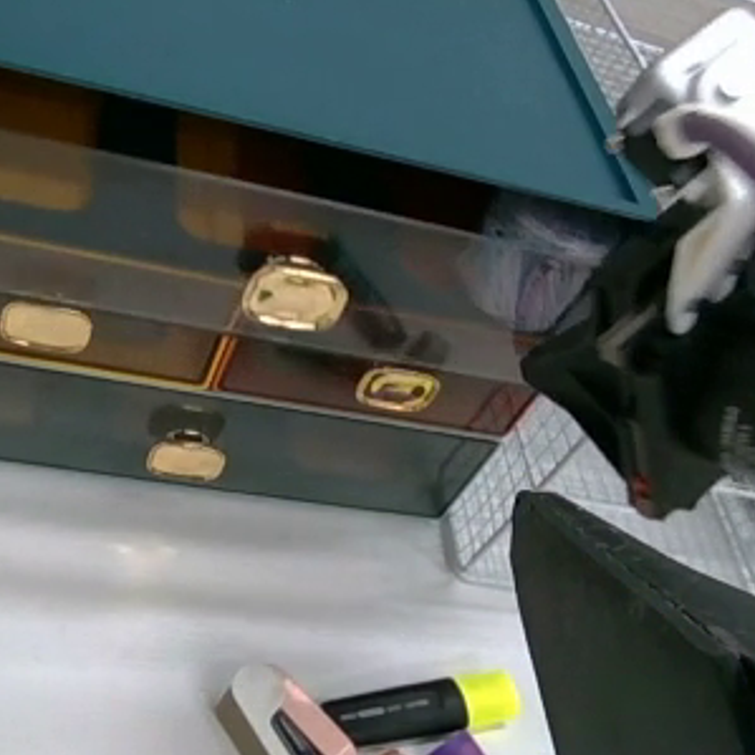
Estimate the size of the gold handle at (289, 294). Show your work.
Real size ≈ 4.4 cm
Opposite edges: (243, 294), (347, 294)
Size in the image = 347 − 243 = 104 px
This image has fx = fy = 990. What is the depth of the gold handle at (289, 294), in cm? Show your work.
Distance from the camera = focal length × real size / size in the image = 990 × 4.4 / 104 = 41.9 cm
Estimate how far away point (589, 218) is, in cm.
42.1
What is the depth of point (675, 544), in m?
0.634
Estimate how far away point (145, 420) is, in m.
0.492
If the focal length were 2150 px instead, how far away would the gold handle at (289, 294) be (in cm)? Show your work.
Distance from the camera = focal length × real size / size in the image = 2150 × 4.4 / 104 = 91.0 cm
